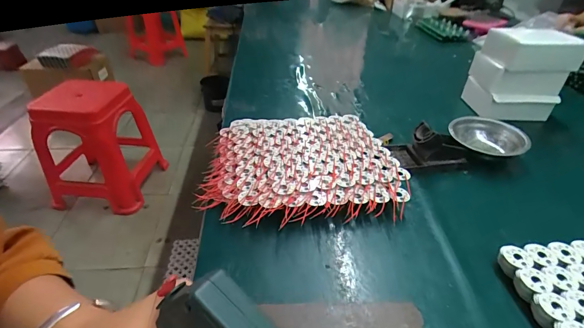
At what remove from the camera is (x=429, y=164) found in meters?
0.539

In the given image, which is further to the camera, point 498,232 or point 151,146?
point 151,146

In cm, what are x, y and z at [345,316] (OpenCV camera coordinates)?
(5.5, 15.6, 33.4)

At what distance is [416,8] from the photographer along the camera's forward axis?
4.152ft

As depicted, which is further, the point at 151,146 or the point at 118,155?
the point at 151,146

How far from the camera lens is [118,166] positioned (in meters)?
1.265

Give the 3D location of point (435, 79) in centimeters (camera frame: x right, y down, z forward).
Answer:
(46.1, -27.0, 104.9)

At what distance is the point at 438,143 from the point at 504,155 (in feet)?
0.386

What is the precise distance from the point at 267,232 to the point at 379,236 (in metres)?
0.150

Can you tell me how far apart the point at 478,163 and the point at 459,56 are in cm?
60.9

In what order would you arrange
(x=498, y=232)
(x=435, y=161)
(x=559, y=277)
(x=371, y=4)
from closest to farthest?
(x=559, y=277), (x=498, y=232), (x=435, y=161), (x=371, y=4)

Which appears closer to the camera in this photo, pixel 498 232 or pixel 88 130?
pixel 498 232

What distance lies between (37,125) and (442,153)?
4.290 ft

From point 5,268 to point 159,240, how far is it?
989 millimetres

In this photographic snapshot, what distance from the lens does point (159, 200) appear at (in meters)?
1.368

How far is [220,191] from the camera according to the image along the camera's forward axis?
1.507 feet

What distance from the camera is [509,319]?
353 mm

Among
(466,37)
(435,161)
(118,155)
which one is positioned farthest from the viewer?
(118,155)

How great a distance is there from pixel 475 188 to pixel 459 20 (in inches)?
37.45

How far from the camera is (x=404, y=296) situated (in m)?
0.366

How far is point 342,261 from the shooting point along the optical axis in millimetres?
403

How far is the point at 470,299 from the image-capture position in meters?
0.373

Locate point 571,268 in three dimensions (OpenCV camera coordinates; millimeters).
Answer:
(317, 119, 371)
